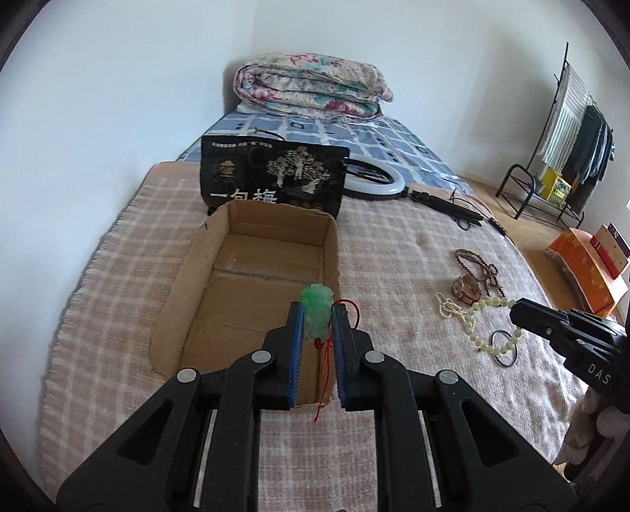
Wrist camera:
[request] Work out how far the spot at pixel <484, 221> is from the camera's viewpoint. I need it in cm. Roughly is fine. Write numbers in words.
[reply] Fifty-seven centimetres.
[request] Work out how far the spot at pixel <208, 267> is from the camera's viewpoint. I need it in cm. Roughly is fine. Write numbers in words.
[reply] Thirty centimetres.
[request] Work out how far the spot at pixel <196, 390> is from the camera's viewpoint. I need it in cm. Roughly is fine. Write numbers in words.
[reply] Six centimetres.
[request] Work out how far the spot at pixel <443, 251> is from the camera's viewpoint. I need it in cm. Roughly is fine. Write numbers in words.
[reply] Forty-three centimetres.
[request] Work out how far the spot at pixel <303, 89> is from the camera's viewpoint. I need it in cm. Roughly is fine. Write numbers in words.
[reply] Ninety-three centimetres.
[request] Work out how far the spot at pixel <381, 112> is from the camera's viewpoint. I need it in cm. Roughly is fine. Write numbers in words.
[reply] One hundred three centimetres.
